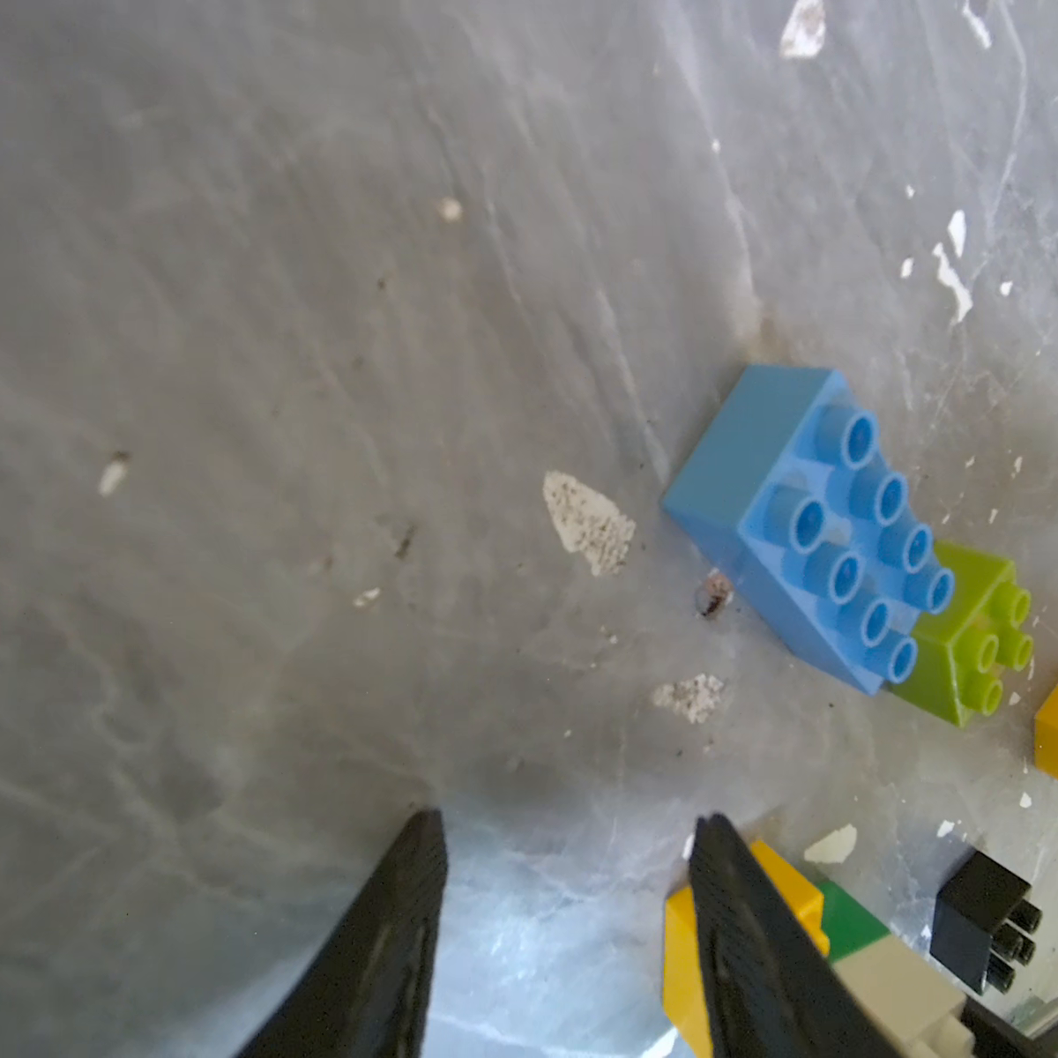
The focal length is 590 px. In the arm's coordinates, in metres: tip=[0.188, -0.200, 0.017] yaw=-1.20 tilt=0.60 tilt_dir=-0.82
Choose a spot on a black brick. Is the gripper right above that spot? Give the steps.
Black brick: pixel (982, 914)
Spot straight below the gripper: (520, 804)
Error right in the image ≈ 0.182 m
Error up in the image ≈ -0.115 m
Image right, in the arm's axes = (cos(yaw), sin(yaw)) = (cos(-1.20), sin(-1.20)) = (0.362, -0.932)
Image up, in the arm's axes = (-sin(yaw), cos(yaw)) = (0.932, 0.362)
Move = error right × image right + error up × image up = 0.182 × (0.362, -0.932) + (-0.115) × (0.932, 0.362) = (-0.041, -0.211) m
Goal = tip + move = (0.188, -0.200) + (-0.041, -0.211) = (0.147, -0.411) m
Distance to move = √((-0.041)² + (-0.211)²) = 0.215 m
Lined up (within 0.02 m)? 0.215 ≥ 0.02, so no
